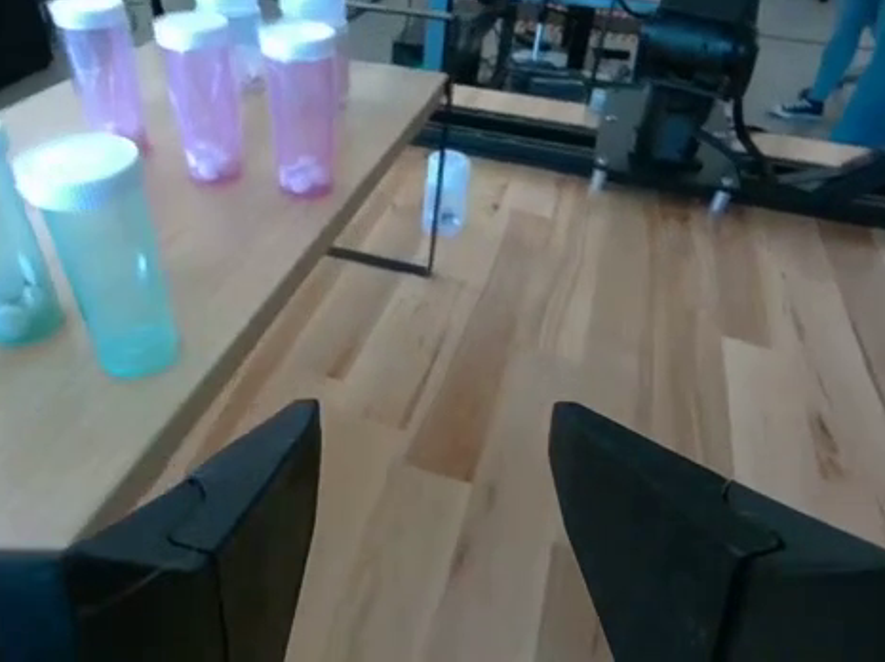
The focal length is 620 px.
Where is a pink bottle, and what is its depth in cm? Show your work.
Position in the image: (189, 33)
Edge pixels: (172, 102), (239, 89)
Size in the image = sqrt((239 - 172)^2 + (102 - 89)^2) = 68 px
Physical size ≈ 2.6 cm
Distance from the camera = focal length * physical size / size in the image = 620 * 2.6 / 68 = 23.7 cm
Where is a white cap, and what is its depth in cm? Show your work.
Position in the image: (75, 174)
Edge pixels: (18, 184), (140, 160)
Size in the image = sqrt((140 - 18)^2 + (184 - 160)^2) = 124 px
Physical size ≈ 2.6 cm
Distance from the camera = focal length * physical size / size in the image = 620 * 2.6 / 124 = 13.0 cm
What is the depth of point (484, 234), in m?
0.498
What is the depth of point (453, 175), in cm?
46.7
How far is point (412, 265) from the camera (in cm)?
45.9
